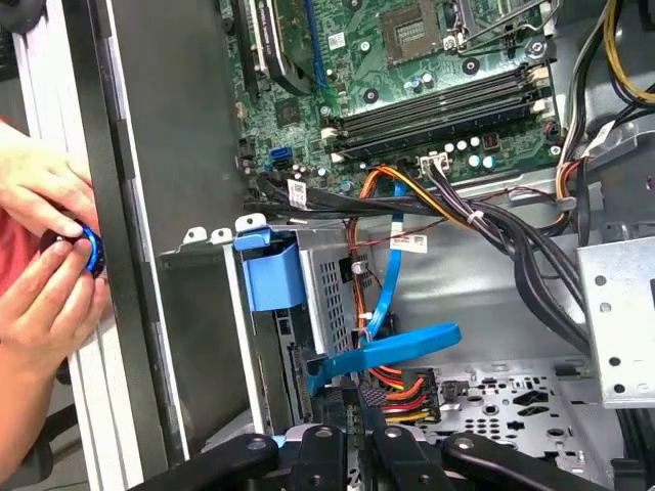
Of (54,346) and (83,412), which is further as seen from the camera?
(83,412)

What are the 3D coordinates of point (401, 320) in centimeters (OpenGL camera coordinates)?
(6.4, -5.9, -33.8)

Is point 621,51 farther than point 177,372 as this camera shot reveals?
Yes

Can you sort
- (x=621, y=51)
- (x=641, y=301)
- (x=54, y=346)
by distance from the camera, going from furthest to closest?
1. (x=54, y=346)
2. (x=621, y=51)
3. (x=641, y=301)

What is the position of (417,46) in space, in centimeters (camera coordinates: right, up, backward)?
(6.9, 15.3, -30.2)

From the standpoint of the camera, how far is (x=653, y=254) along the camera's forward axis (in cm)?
14.1

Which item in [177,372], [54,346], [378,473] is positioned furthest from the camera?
[54,346]

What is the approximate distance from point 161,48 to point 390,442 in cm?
27.1

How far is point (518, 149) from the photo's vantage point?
284 millimetres

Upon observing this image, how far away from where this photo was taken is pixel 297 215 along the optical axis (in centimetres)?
28.1

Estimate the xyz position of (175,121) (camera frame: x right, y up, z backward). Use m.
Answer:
(-0.099, 0.086, -0.269)

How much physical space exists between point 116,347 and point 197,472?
16.25 inches

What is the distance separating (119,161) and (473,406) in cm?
25.8

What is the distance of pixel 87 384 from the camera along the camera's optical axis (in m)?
0.470

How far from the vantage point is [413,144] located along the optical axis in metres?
0.301

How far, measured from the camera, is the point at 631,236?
187 millimetres

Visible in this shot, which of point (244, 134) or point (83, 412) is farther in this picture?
point (83, 412)

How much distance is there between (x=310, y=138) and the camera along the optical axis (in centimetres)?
33.7

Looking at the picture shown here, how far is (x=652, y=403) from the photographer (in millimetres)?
144

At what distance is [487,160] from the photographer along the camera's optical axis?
284 mm

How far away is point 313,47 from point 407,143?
110mm

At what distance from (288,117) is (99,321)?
0.317 metres

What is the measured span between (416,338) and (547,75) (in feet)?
0.643
